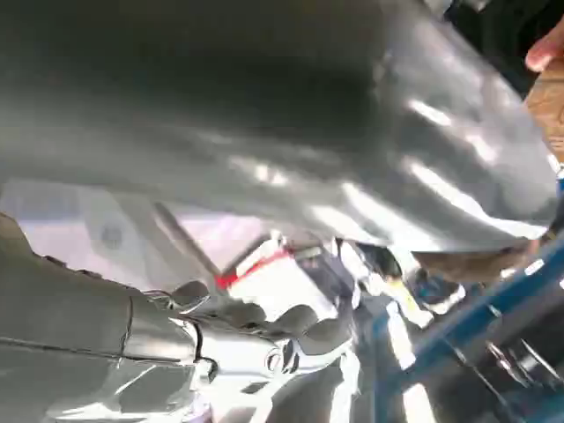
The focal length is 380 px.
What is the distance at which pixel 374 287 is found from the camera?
2.001 metres

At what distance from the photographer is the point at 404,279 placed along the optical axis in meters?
2.054

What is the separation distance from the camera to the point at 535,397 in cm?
188.4

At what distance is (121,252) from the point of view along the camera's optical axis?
137.7 cm

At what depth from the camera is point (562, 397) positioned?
1.846 metres

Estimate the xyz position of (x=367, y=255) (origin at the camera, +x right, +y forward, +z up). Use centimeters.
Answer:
(44.8, 205.0, -23.1)

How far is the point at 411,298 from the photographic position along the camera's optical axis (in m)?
2.066

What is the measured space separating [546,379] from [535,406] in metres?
0.140

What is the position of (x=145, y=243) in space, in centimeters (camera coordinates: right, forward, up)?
(-49.8, 135.8, -11.8)

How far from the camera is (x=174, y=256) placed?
4.595ft

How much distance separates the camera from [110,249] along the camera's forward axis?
1.383 m

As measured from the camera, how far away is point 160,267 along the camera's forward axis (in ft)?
4.437

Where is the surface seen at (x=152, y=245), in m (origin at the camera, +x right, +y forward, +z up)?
(-0.471, 1.358, -0.124)
